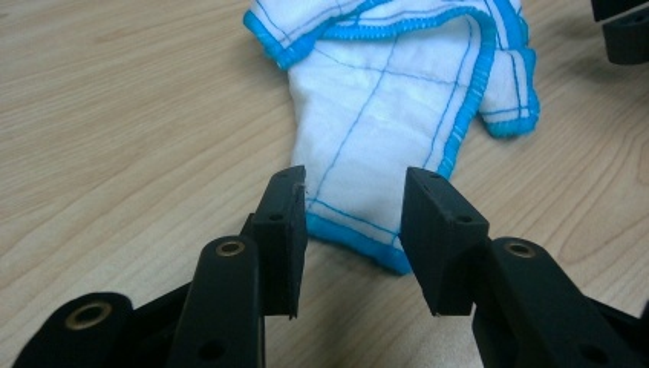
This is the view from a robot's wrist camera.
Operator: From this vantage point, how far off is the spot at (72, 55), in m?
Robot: About 0.175 meters
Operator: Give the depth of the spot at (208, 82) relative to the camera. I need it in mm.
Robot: About 166 millimeters
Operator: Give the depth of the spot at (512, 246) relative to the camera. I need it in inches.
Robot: About 2.7 inches
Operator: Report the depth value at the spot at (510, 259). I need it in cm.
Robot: About 6.4 centimeters
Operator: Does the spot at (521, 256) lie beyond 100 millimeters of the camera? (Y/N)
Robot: N
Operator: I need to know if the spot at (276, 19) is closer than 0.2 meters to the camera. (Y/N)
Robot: Y
